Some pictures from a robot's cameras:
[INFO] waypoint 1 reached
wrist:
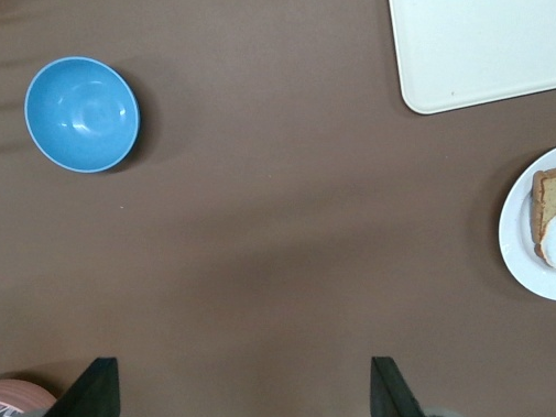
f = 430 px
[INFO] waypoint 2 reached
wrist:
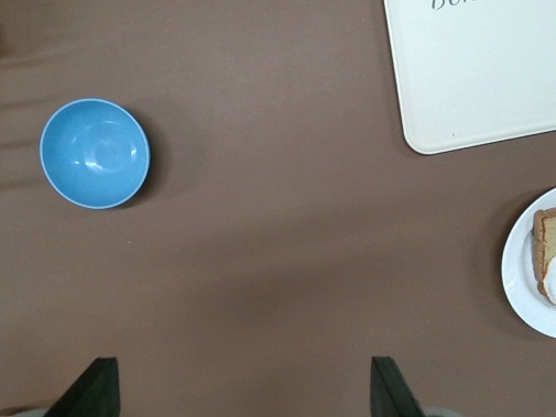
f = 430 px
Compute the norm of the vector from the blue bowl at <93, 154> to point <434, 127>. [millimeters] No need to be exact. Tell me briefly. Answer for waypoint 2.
My estimate is 448 millimeters.
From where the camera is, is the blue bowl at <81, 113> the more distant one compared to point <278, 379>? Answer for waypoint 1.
No
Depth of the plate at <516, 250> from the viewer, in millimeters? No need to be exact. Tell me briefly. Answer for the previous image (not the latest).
Roughly 579 millimeters from the viewpoint.
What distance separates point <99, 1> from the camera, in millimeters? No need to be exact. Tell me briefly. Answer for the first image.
I'd estimate 515 millimeters.
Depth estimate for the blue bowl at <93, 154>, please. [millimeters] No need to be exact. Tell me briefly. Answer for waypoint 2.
Estimated at 555 millimeters.
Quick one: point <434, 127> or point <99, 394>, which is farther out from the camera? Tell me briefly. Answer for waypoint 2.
Point <434, 127> is further.
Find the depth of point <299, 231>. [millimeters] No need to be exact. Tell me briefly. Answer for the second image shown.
The camera is 584 millimeters from point <299, 231>.
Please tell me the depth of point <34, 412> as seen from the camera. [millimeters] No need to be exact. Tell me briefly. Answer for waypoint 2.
That's 625 millimeters.
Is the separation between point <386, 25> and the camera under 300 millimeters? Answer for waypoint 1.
No
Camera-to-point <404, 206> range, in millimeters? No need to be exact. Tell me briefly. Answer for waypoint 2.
579 millimeters from the camera.
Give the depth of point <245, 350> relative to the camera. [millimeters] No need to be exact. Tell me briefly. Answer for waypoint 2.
Approximately 613 millimeters.
